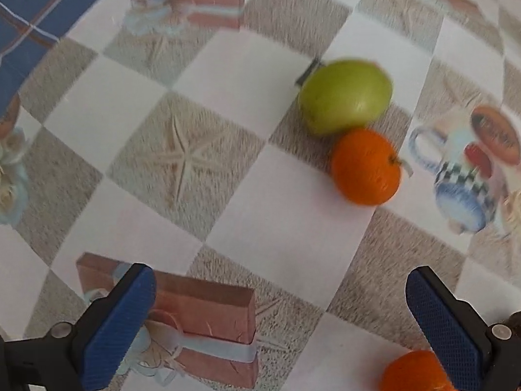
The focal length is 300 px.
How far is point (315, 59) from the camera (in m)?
0.170
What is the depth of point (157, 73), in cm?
16.0
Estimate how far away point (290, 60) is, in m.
0.169
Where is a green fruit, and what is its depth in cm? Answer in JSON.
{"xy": [345, 94], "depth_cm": 12.7}
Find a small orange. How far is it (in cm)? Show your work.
Position in the image: (364, 163)
Edge pixels: (344, 135), (387, 200)
Apparent span = √((387 - 344)² + (200 - 135)²) = 78 px
Physical span ≈ 3.5 cm
Distance from the camera = focal length × physical span / apparent span = 300 × 3.5 / 78 = 13.5 cm
